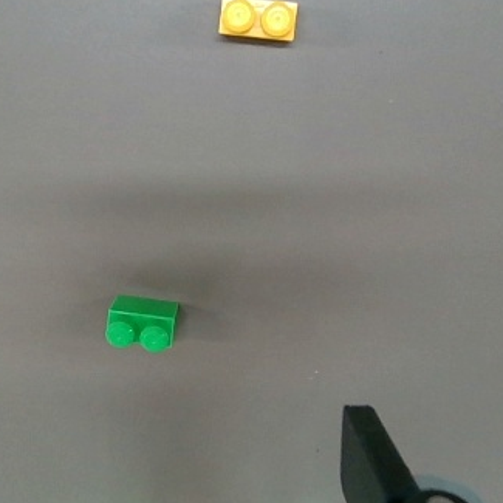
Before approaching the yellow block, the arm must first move 4.5 centimeters to the right and 17.6 centimeters up.
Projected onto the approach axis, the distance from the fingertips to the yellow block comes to 35.0 centimeters.
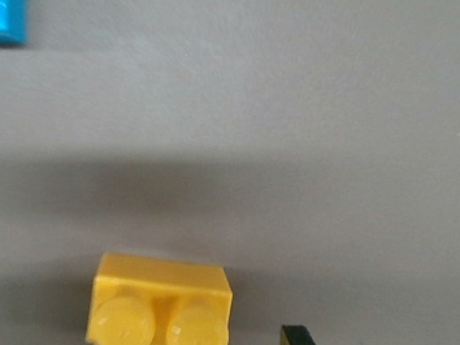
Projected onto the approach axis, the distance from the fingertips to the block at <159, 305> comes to 6.6 centimeters.
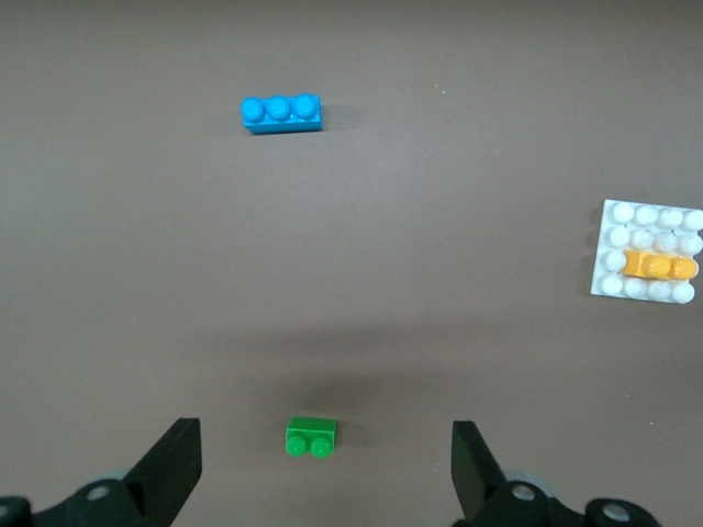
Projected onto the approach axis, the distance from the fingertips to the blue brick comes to 36.0 centimeters.
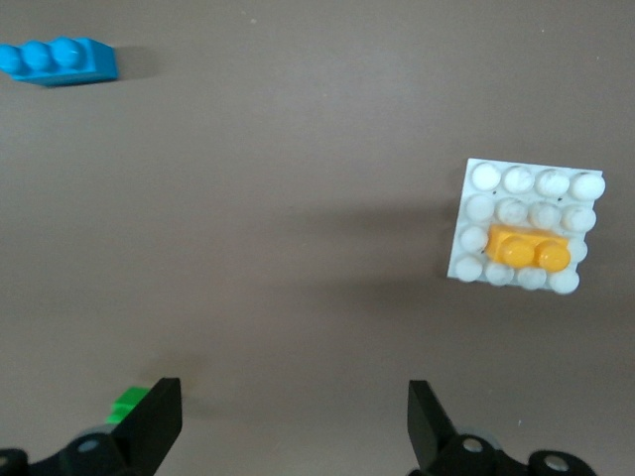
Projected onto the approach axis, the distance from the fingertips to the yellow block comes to 18.5 centimeters.
